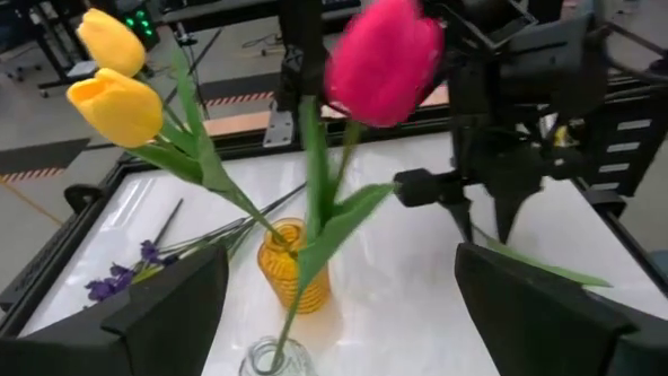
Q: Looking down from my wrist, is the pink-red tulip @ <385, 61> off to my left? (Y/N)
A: N
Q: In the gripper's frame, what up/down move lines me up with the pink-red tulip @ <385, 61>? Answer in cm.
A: 5.8 cm up
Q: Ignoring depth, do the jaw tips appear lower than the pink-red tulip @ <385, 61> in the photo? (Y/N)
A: Y
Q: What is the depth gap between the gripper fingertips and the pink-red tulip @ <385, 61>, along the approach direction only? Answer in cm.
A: 3.9 cm
